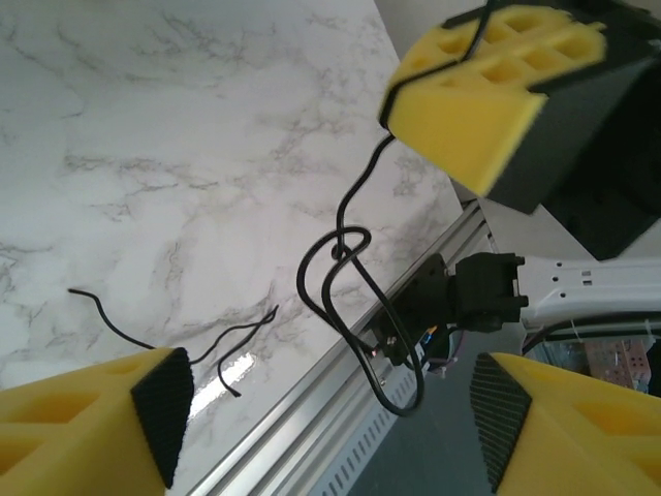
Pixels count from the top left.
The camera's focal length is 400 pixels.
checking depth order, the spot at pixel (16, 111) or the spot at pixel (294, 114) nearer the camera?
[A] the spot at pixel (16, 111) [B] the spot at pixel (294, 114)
[A]
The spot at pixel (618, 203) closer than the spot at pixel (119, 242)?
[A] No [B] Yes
[B]
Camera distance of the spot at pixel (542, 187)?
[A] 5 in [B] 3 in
[A]
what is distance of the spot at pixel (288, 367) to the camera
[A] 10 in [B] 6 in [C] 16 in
[C]
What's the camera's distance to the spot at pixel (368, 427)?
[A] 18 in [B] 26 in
[A]
